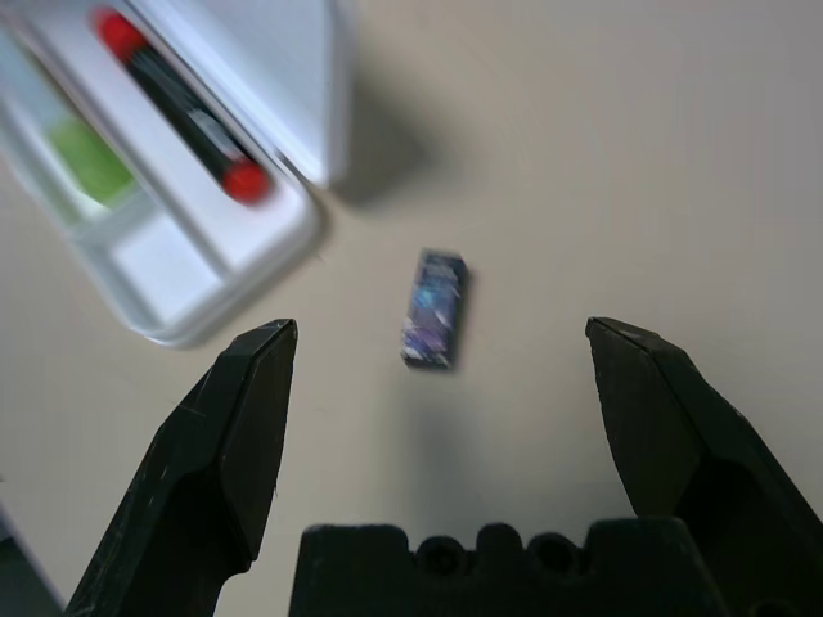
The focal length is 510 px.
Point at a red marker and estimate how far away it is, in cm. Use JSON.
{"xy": [241, 176], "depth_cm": 20.0}
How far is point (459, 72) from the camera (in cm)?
22.9
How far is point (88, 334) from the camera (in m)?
0.213
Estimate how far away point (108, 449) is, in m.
0.197
